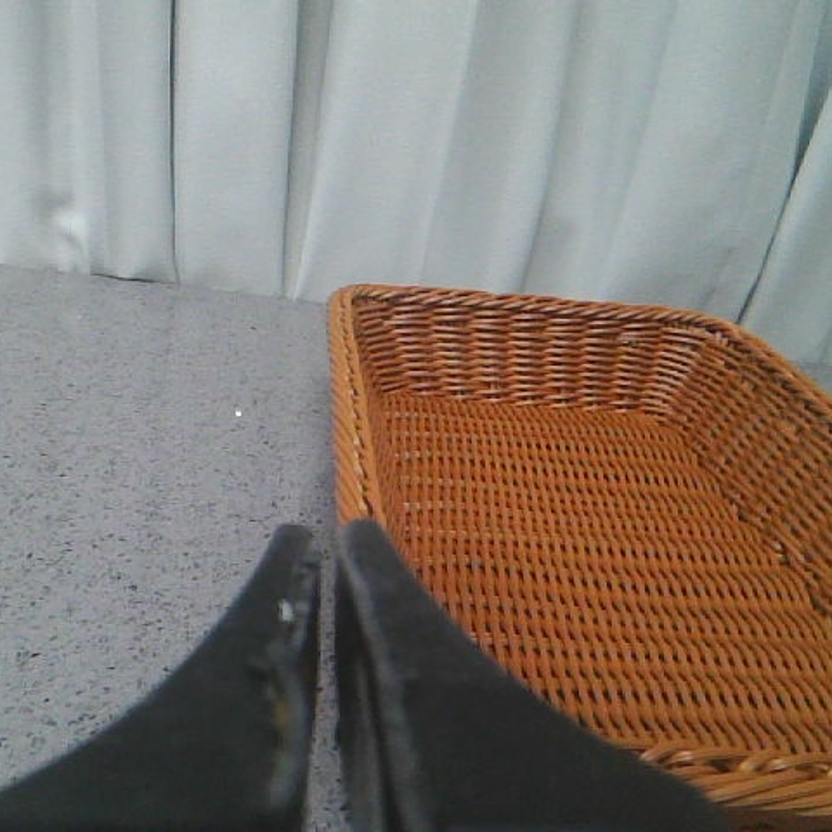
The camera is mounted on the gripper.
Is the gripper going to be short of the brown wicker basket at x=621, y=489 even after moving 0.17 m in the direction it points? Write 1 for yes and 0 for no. 1
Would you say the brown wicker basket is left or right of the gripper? right
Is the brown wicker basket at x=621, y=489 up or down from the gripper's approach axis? down
